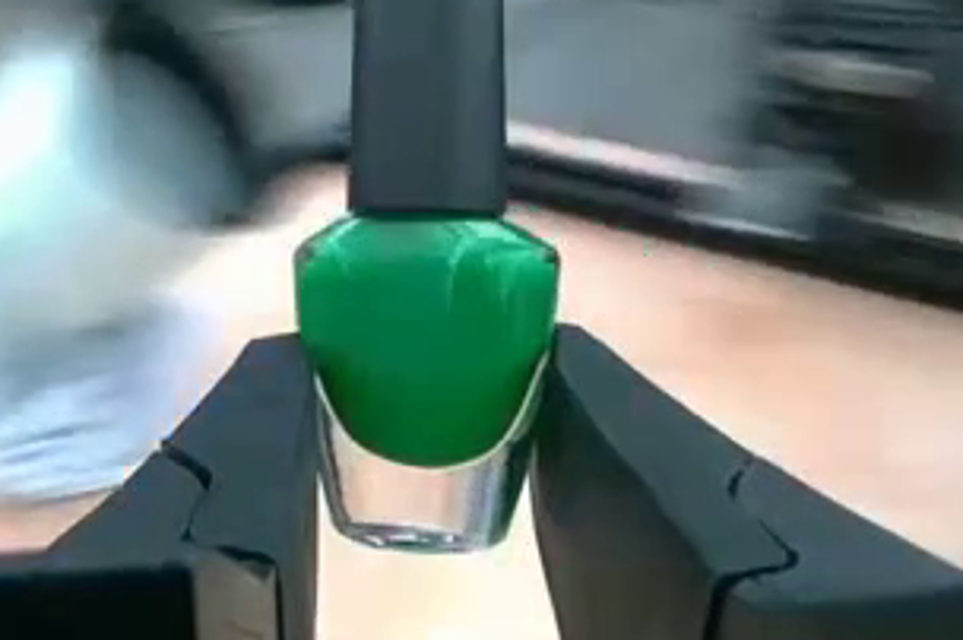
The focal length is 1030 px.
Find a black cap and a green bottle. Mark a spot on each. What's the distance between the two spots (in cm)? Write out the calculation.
Black cap: pixel (429, 160), depth ≈ 9.6 cm
Green bottle: pixel (429, 280), depth ≈ 9.2 cm
Gap in the image plane ≈ 1.1 cm
Depth gap = 9.6 − 9.2 = 0.4 cm
Straight-line distance = √(gap in the image plane² + depth gap²) = √(1.1² + 0.4²) = 1.2 cm
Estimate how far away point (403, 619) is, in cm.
37.5
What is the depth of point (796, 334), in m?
0.599
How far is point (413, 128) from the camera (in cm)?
9.7
